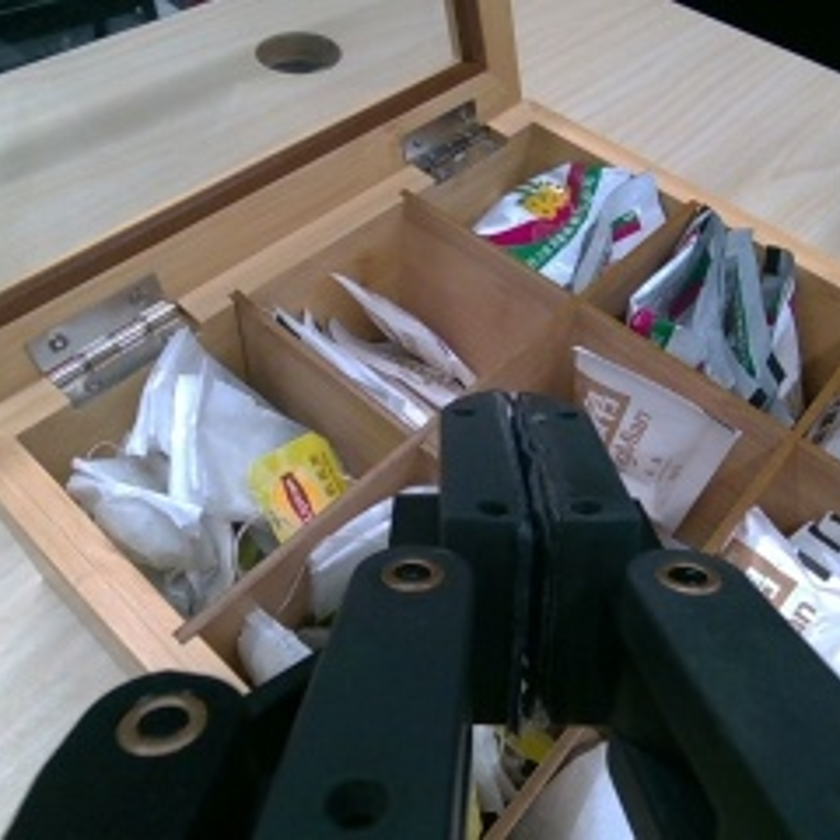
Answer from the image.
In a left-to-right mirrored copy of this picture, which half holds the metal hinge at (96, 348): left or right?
right
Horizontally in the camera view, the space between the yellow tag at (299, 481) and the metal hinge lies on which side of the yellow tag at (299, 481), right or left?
left
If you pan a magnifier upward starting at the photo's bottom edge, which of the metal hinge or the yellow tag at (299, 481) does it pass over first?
the yellow tag
